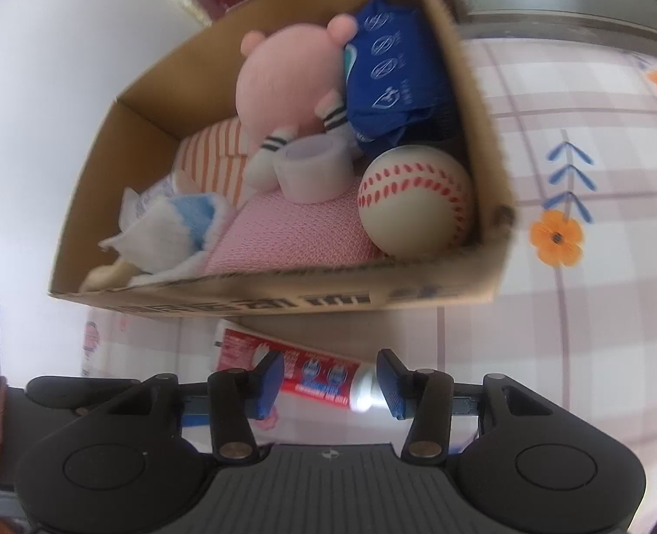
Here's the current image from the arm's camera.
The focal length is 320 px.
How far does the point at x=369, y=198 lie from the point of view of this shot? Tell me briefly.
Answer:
I'd estimate 0.145 m.
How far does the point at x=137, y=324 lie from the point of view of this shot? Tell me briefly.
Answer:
I'd estimate 0.294 m.
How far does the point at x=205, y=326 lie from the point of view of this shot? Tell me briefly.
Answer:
I'd estimate 0.249 m.
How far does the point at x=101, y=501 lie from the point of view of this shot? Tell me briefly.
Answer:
I'd estimate 0.033 m.
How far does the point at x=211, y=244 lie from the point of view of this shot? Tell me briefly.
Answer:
I'd estimate 0.205 m.
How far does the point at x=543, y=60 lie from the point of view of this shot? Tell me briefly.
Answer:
I'd estimate 0.183 m.
